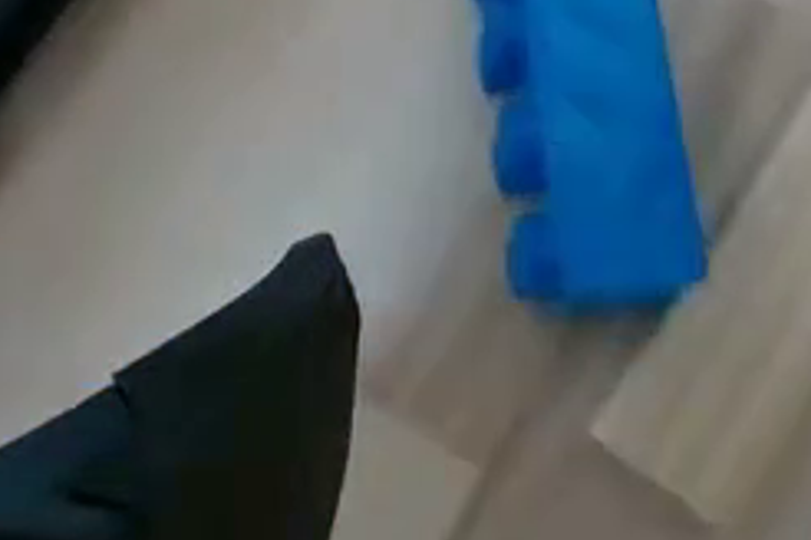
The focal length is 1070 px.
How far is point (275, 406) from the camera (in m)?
0.078
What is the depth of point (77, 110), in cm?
16.8
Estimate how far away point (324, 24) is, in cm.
17.6
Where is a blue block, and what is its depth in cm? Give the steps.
Pixel: (604, 251)
Opposite edges: (501, 96), (671, 70)
Apparent span = sqrt((671 - 501)**2 + (96 - 70)**2) = 172 px
Physical span ~ 2.4 cm
Depth = focal length * physical span / apparent span = 1070 * 2.4 / 172 = 14.9 cm
